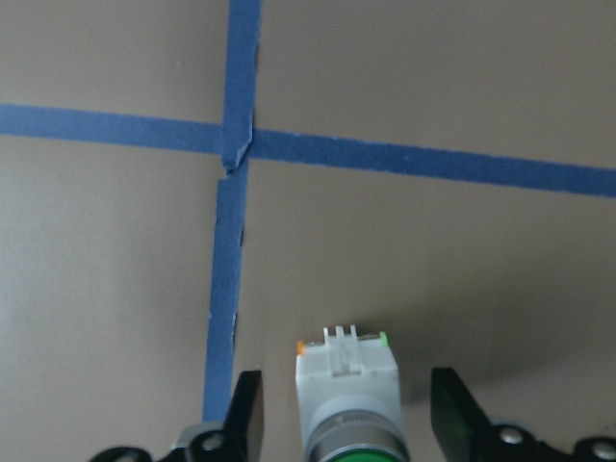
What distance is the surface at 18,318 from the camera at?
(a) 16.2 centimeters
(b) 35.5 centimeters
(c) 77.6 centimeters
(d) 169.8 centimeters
a

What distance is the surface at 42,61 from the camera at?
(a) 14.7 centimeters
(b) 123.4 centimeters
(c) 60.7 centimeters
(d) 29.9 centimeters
a

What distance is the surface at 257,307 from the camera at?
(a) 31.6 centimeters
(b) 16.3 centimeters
b

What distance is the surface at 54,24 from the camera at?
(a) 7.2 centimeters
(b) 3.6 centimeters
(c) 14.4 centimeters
c

